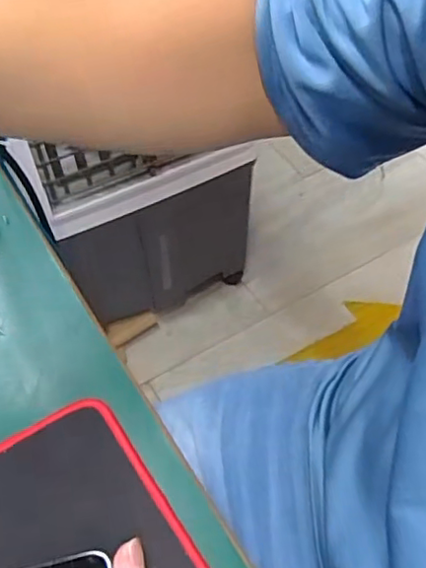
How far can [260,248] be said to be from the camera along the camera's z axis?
138.8 centimetres

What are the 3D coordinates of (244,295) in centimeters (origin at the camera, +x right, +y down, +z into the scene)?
(6.6, 3.1, 133.4)

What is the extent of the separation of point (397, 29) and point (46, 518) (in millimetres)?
326

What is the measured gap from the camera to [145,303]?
4.014 feet

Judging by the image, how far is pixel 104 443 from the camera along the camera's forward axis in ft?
1.232

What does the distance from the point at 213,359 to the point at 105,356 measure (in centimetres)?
81.0

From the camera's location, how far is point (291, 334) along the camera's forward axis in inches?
50.32

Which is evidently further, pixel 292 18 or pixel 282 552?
pixel 282 552

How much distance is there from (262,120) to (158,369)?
2.867 ft

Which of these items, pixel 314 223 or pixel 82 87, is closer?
pixel 82 87

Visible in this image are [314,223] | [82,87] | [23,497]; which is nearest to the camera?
[82,87]

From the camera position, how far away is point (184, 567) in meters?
0.332

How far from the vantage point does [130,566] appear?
0.286m

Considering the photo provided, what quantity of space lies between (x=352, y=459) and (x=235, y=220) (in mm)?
825

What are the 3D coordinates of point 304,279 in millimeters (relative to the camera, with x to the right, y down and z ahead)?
(197, -2, 1350)

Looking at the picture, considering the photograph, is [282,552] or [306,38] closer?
[306,38]

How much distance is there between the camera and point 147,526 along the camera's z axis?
0.350 metres

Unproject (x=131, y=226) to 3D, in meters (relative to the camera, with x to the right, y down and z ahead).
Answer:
(-0.135, -0.089, 1.032)

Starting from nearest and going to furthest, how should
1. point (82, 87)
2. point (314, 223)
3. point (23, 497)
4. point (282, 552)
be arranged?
1. point (82, 87)
2. point (23, 497)
3. point (282, 552)
4. point (314, 223)

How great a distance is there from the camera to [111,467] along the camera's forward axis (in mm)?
370

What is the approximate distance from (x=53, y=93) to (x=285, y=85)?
128mm

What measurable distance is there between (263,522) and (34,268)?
0.274 m

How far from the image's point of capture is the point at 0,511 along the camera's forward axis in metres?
0.354
